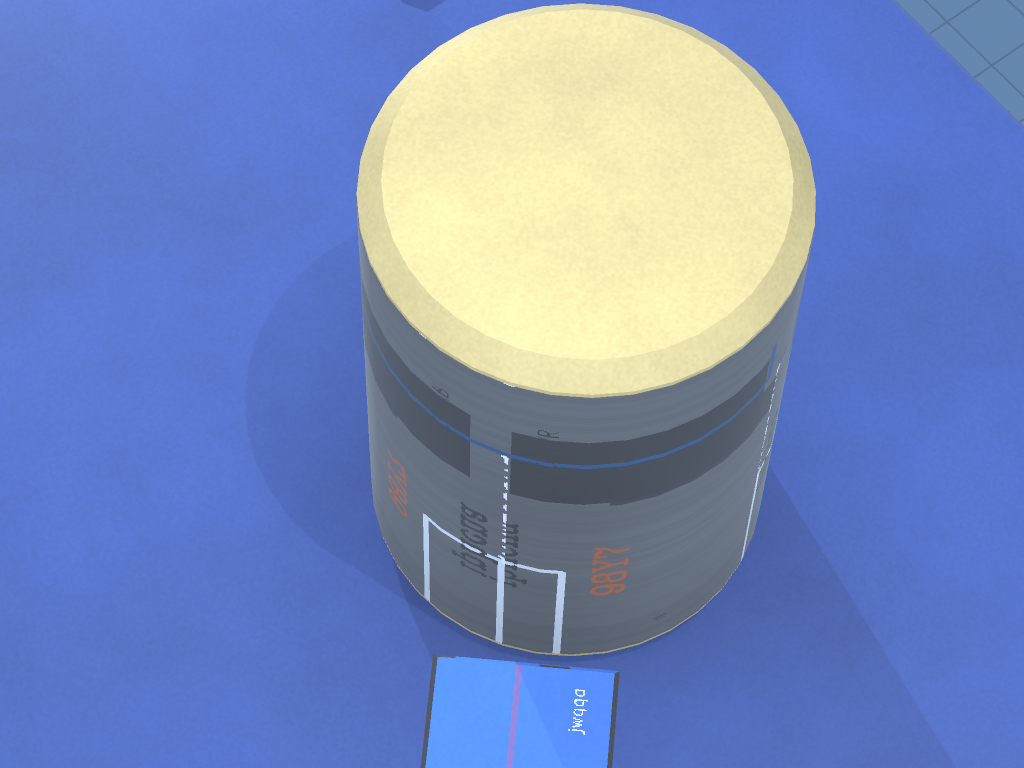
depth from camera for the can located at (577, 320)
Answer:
~48.3 centimetres
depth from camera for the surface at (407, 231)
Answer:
~49.0 centimetres
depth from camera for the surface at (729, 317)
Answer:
~48.4 centimetres
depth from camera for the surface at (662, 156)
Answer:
~49.8 centimetres
